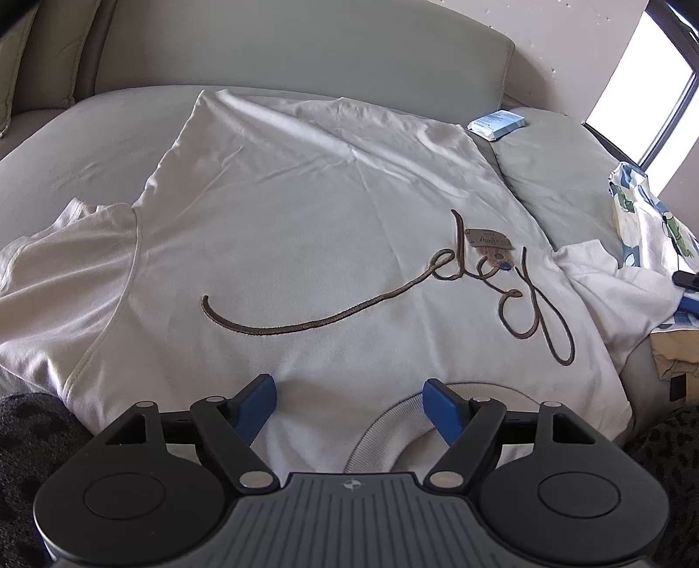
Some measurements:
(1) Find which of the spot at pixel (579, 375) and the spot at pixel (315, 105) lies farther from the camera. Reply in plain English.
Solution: I'd go with the spot at pixel (315, 105).
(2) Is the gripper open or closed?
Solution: It is open.
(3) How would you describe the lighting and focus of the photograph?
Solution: The scene is evenly lit and mostly in sharp focus, with a bright overexposed area at the upper right.
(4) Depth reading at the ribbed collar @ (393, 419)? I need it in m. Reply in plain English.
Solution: I'd estimate 0.155 m.
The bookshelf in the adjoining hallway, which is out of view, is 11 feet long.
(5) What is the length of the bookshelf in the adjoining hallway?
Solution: 11 feet.
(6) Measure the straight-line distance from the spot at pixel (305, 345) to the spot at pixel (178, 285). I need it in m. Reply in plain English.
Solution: Approximately 0.088 m.
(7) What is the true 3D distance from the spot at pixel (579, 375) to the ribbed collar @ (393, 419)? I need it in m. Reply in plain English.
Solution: My estimate is 0.148 m.
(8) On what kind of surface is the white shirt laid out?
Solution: A grey upholstered seat.
